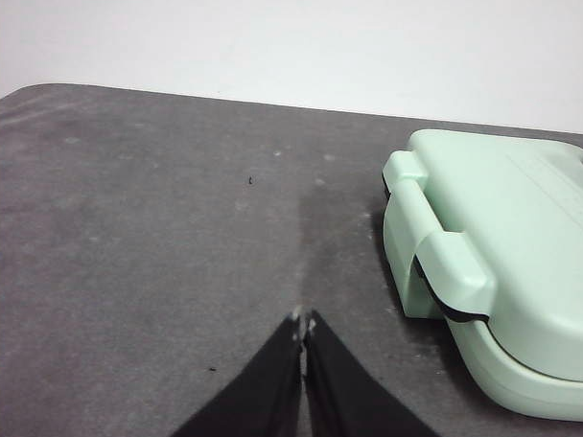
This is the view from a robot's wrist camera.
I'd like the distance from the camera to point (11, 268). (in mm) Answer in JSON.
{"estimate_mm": 311}
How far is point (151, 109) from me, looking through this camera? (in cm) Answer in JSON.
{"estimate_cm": 62.1}
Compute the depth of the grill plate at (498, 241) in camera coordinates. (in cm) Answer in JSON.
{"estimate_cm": 23.7}
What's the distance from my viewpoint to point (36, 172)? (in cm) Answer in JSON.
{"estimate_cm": 43.3}
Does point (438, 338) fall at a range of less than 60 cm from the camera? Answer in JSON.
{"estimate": true}
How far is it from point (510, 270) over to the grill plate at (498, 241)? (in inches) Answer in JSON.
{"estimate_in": 1.0}
